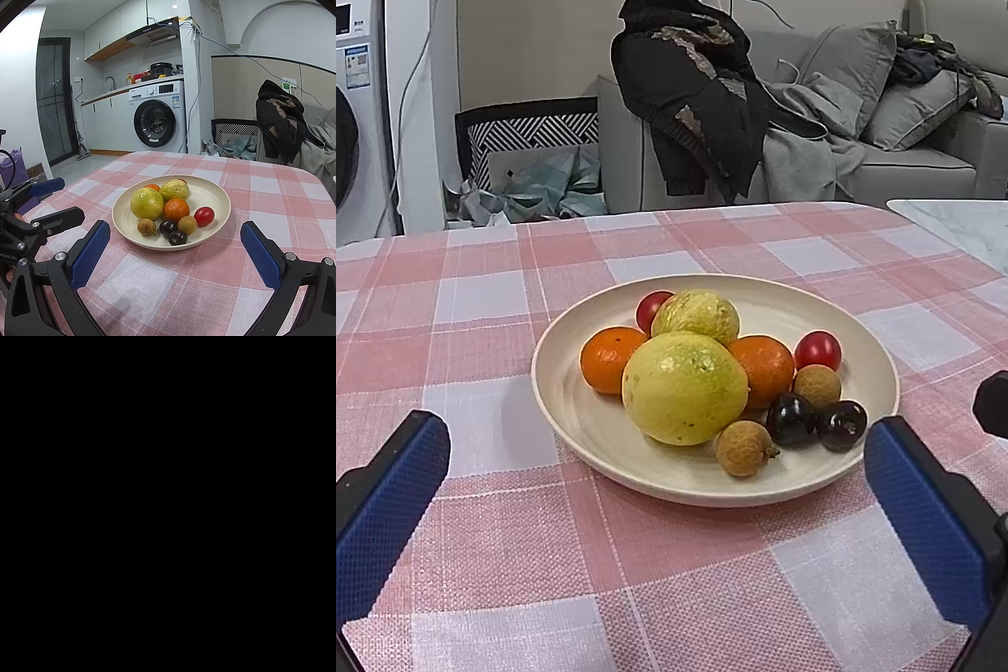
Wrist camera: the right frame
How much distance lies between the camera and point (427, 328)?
32.4 centimetres

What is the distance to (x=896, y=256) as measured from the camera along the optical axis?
0.461 m

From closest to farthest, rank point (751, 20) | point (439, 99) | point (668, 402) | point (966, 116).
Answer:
1. point (668, 402)
2. point (439, 99)
3. point (966, 116)
4. point (751, 20)

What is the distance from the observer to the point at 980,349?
0.319 meters

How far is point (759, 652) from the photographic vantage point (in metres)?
0.152

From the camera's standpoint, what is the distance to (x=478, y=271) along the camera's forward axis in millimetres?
404

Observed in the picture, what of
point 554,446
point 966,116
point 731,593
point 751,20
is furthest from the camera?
point 751,20

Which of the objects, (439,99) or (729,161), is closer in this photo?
(729,161)

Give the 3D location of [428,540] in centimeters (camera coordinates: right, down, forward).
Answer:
(-10.1, 9.0, 18.3)

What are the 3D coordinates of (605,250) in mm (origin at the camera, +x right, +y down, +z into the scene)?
(-60, -77, 446)

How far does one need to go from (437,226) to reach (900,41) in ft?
5.635

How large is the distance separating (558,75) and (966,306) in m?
1.742

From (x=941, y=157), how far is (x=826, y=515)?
1.729 metres

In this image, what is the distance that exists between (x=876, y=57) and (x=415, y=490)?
1778 mm

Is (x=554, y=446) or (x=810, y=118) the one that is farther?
(x=810, y=118)

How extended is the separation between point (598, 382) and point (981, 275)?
1.299 ft

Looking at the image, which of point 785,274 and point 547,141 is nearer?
point 785,274

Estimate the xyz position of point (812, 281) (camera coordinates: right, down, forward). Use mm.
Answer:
(118, -44, 409)

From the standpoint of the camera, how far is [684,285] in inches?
13.47

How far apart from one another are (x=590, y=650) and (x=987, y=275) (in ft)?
1.559

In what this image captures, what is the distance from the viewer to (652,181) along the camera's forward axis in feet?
3.727

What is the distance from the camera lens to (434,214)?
1.267m

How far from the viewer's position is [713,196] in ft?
3.741
